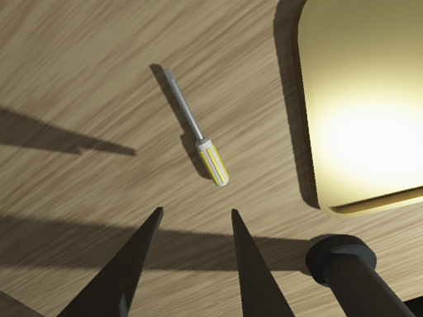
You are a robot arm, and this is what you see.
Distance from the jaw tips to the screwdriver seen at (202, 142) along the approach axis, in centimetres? ~6.0 centimetres
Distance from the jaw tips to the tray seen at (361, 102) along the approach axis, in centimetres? ~7.3 centimetres
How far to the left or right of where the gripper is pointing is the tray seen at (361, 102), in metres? 0.164 metres to the right
